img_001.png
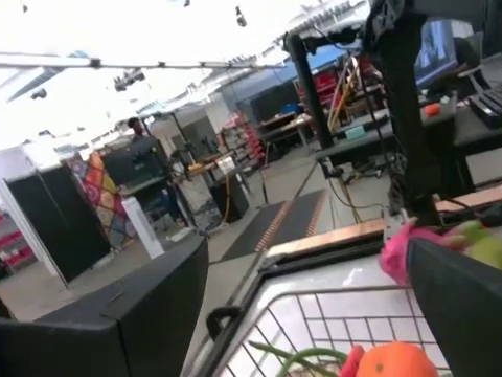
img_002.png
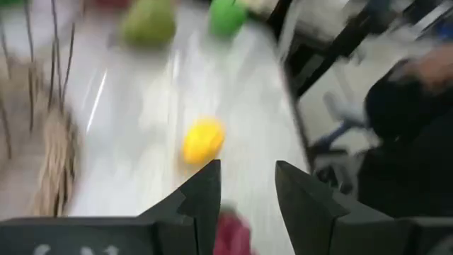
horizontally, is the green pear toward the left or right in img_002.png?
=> left
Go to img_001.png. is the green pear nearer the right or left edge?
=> right
